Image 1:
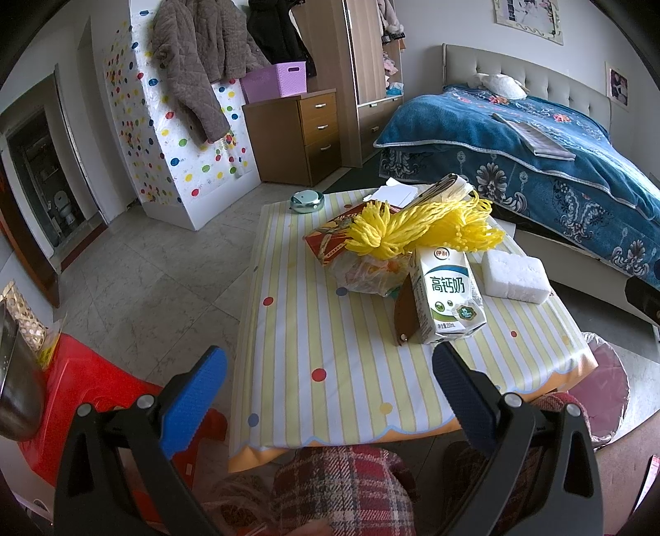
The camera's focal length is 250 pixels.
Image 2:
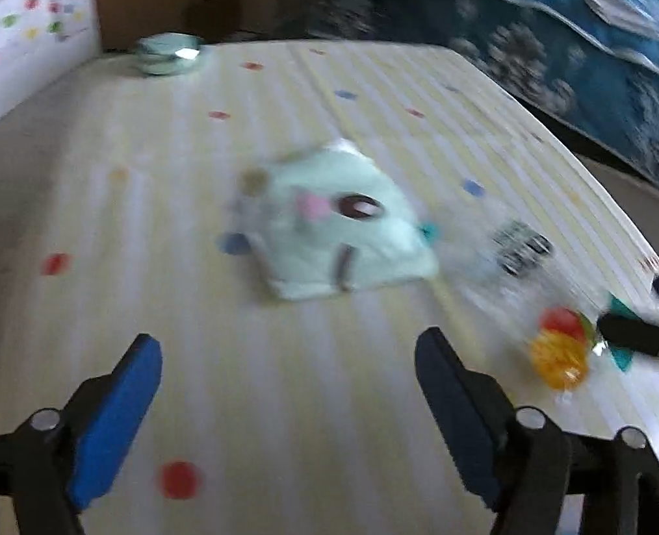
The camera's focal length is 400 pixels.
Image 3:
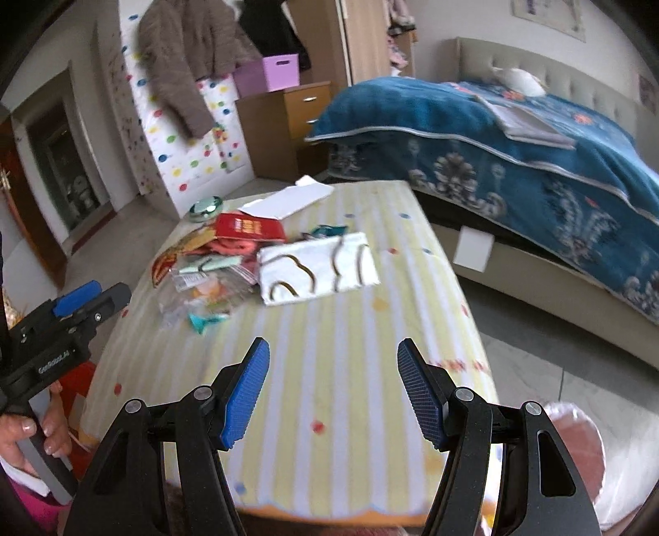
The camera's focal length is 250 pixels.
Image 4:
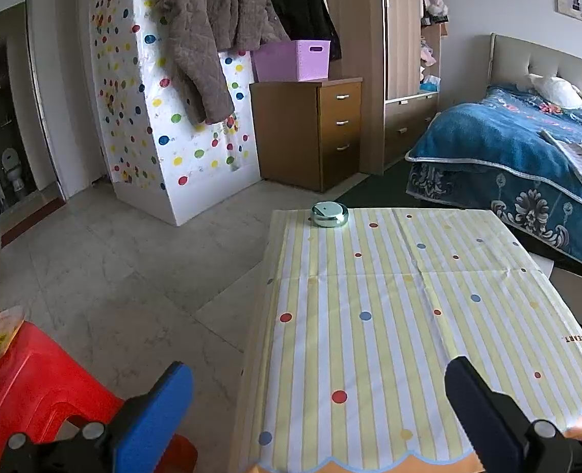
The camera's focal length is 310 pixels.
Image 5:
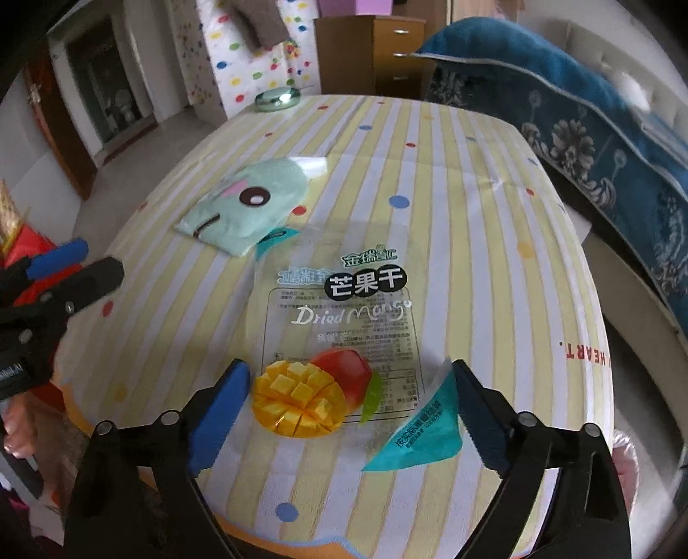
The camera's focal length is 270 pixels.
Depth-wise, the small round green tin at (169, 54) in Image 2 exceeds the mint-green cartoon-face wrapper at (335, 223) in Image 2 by 9.4 cm.
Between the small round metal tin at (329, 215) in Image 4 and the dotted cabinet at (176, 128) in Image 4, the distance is 107.0 cm.
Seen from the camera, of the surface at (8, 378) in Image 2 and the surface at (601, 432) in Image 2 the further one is the surface at (601, 432) in Image 2.
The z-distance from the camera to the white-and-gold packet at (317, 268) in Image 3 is 25.4 cm.
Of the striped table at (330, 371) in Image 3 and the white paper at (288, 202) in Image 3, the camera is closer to the striped table.
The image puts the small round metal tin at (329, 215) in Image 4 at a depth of 53.3 cm.
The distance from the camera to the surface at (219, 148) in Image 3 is 127.0 cm.
